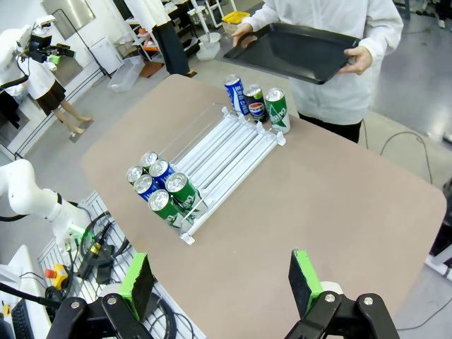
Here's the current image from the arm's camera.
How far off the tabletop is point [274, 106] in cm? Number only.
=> 10.9
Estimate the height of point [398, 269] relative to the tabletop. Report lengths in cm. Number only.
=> 0.0
